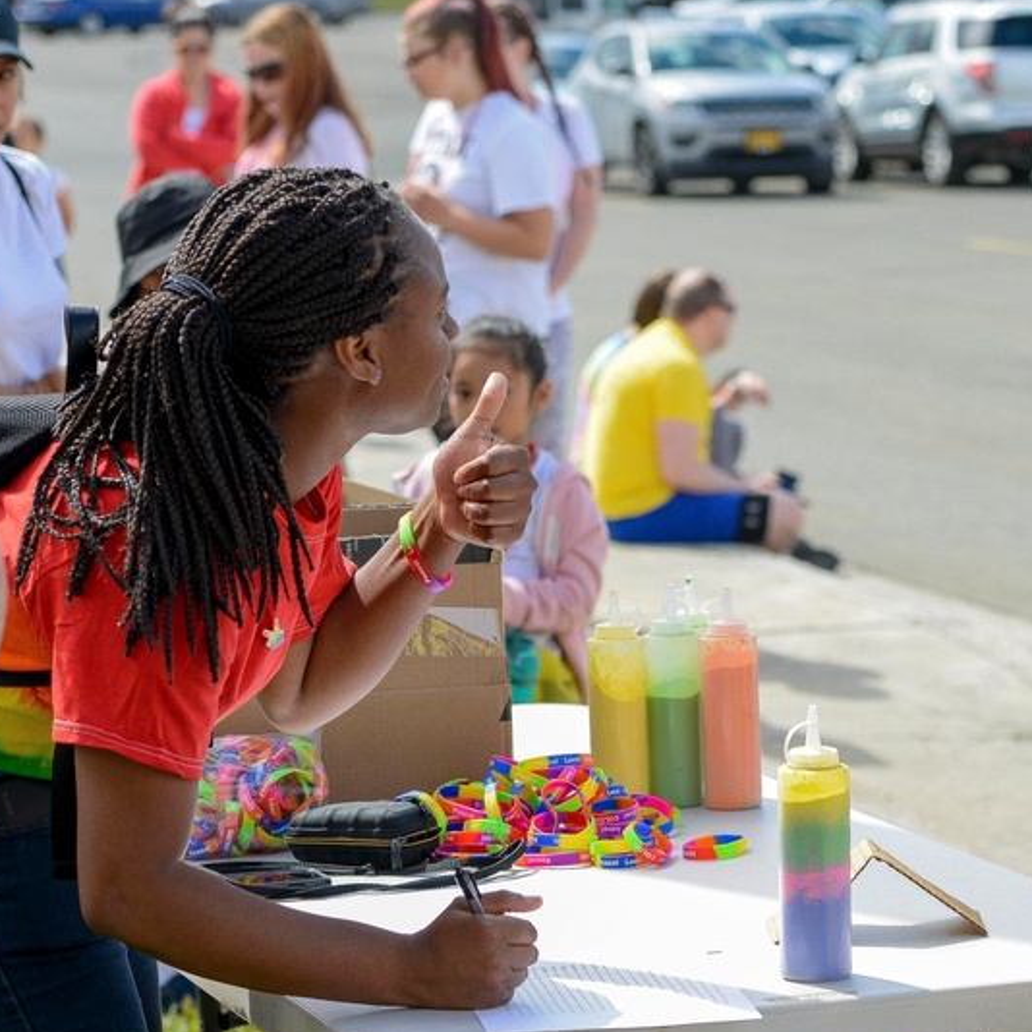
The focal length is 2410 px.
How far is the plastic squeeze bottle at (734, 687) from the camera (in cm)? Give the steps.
Opposite edges: (726, 589), (732, 810)
Actual size ≈ 30.1 cm
Size in pixels = √((732 - 726)² + (810 - 589)²) = 221 px
Depth = focal length × actual size / size in pixels = 2410 × 30.1 / 221 = 328.2 cm
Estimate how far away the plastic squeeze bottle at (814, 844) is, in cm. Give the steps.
Opposite edges: (812, 706), (817, 983)
Actual size ≈ 29.2 cm
Size in pixels = √((817 - 812)² + (983 - 706)²) = 277 px
Depth = focal length × actual size / size in pixels = 2410 × 29.2 / 277 = 254.1 cm
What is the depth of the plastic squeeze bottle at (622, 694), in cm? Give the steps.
Opposite edges: (613, 594), (621, 783)
Actual size ≈ 25.7 cm
Size in pixels = √((621 - 613)² + (783 - 594)²) = 189 px
Depth = focal length × actual size / size in pixels = 2410 × 25.7 / 189 = 327.7 cm
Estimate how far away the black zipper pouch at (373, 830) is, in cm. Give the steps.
Opposite edges: (286, 843), (442, 830)
Actual size ≈ 19.3 cm
Size in pixels = √((442 - 286)² + (843 - 830)²) = 157 px
Depth = focal length × actual size / size in pixels = 2410 × 19.3 / 157 = 296.3 cm
